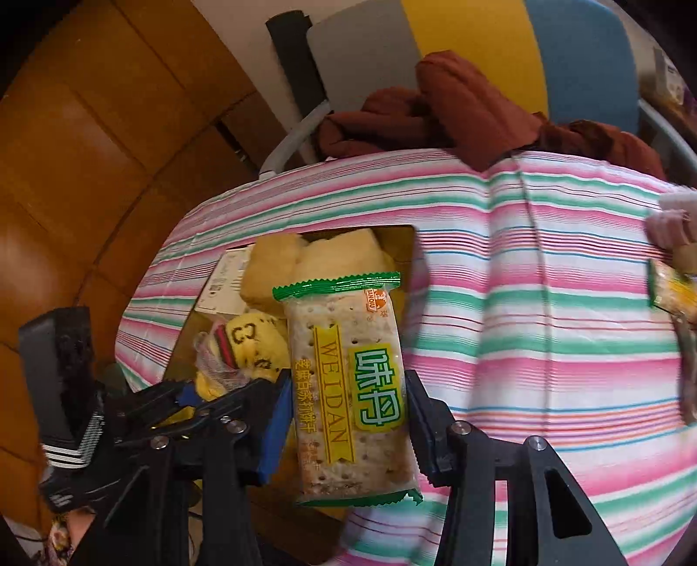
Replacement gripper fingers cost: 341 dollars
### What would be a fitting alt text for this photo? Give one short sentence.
A black robotic gripper holds a packaged snack above a table with a striped cloth.

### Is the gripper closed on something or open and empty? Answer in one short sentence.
The gripper is closed around a packet.

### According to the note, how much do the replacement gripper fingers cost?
341 dollars

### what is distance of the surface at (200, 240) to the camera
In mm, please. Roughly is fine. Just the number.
535

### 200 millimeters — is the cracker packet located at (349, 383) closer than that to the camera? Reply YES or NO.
YES

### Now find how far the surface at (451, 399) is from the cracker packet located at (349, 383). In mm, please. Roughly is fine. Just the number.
122

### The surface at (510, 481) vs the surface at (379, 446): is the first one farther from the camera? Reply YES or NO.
NO

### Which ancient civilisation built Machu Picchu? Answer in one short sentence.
Machu Picchu was built by the Inca.

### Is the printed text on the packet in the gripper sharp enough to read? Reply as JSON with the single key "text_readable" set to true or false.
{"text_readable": true}

